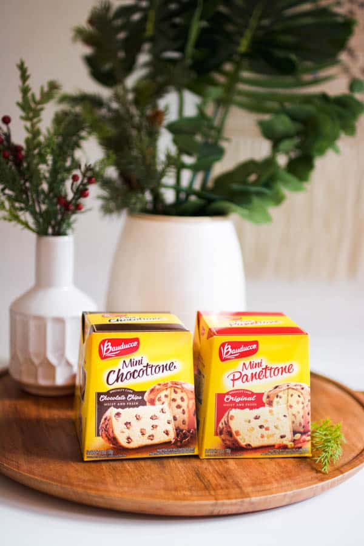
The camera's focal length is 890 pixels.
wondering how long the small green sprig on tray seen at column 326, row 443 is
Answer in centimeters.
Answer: 4.4
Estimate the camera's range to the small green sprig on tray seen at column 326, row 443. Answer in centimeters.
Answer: 71.0
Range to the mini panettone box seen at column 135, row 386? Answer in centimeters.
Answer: 69.0
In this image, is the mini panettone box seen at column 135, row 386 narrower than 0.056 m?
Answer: no
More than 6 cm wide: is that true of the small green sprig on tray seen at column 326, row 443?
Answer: no
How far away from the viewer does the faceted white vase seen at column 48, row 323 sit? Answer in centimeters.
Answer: 79.4
